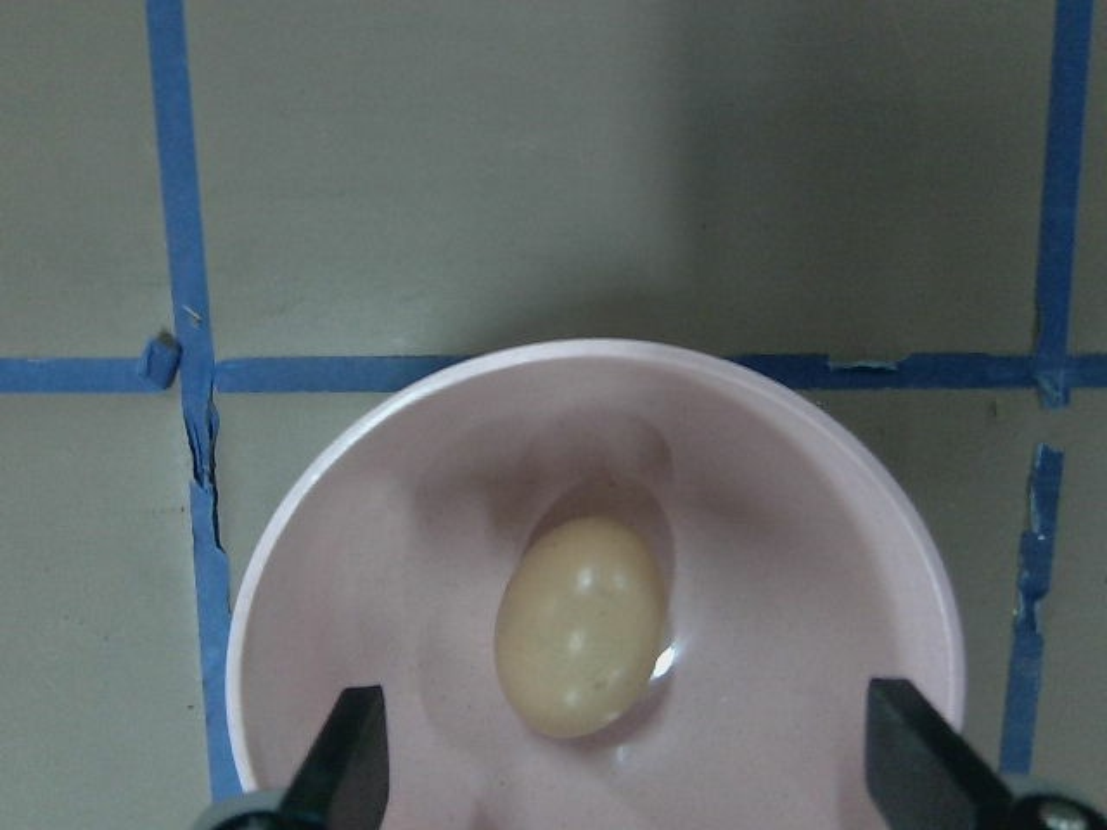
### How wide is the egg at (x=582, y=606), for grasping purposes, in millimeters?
roughly 42 millimeters

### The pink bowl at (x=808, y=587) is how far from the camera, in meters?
roughly 0.198 meters

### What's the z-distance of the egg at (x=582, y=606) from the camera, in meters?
roughly 0.195 meters

